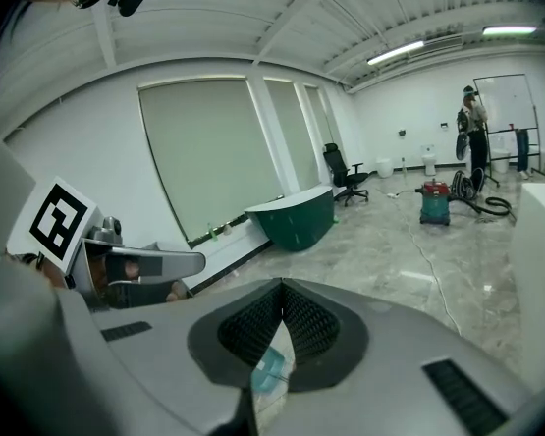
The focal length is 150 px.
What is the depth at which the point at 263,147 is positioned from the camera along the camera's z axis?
2.118m

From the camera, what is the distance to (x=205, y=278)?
164.8 centimetres

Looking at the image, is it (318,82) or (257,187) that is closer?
(257,187)

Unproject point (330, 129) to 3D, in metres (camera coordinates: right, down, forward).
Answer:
(1.345, -2.088, 2.985)

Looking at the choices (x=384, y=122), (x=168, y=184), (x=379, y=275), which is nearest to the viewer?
(x=379, y=275)

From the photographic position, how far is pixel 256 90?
1807 millimetres

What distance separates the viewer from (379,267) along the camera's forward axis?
3.434 ft

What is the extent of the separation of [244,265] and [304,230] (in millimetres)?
912

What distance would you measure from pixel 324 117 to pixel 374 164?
2164 mm

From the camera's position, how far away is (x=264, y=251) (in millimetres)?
2005

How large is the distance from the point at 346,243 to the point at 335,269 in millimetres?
431

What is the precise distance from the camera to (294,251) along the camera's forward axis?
1.755 metres

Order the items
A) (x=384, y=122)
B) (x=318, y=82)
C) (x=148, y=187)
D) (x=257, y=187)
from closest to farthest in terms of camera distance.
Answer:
1. (x=148, y=187)
2. (x=257, y=187)
3. (x=318, y=82)
4. (x=384, y=122)

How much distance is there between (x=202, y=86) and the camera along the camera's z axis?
58.62 inches

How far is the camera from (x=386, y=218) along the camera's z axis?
1632 millimetres

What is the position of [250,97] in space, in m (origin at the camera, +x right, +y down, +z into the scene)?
(-0.363, -1.861, 1.899)

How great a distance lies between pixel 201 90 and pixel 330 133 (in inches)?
108.61

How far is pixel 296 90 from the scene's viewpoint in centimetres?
229.6

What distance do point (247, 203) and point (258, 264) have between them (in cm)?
83.9

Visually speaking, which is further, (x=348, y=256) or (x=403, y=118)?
(x=403, y=118)

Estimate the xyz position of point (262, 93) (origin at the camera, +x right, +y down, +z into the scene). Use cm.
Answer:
(-17.9, -190.8, 186.2)

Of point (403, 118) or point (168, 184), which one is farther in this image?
point (403, 118)

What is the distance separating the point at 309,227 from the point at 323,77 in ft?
11.963
